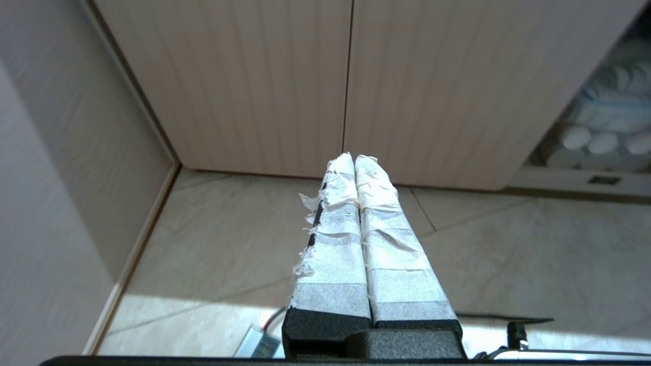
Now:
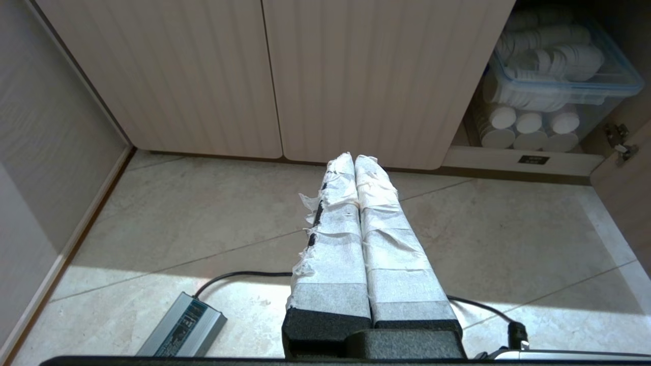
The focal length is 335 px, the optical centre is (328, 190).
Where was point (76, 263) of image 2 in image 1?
[131, 292]
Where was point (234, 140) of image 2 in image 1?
[290, 159]
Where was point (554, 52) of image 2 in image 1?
[632, 69]
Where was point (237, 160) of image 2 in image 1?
[288, 179]
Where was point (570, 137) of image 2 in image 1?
[644, 157]
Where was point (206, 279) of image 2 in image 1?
[270, 310]
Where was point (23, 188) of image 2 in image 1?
[85, 217]
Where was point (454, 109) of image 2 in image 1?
[534, 131]
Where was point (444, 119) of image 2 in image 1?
[520, 141]
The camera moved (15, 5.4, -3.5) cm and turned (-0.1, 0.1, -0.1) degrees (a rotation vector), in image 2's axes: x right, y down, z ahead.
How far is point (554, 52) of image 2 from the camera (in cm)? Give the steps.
Same point in image 1: (632, 69)
Lens distortion: small
Corrected for the turn = (632, 69) rotated by (0.1, -0.1, 0.1) degrees = (631, 69)
Shift in x = 631 − 554 = 77 px
Pixels from centre = 631 − 328 = 303 px
Depth = (focal length × move right − pixels from centre × move ahead) / shift = (335 × 15 − 303 × (-3.5)) / 77 = (5025 − (-1060.5)) / 77 = 6085.5 / 77 = 79.0 cm
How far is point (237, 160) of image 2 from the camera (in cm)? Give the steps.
Same point in image 1: (288, 179)
Lens distortion: small
Corrected for the turn = (288, 179) rotated by (0.1, -0.1, 0.1) degrees = (287, 178)
Shift in x = 287 − 237 = 50 px
Pixels from centre = 287 − 328 = -41 px
Depth = (focal length × move right − pixels from centre × move ahead) / shift = (335 × 15 − (-41) × (-3.5)) / 50 = (5025 − 143.5) / 50 = 4881.5 / 50 = 97.6 cm
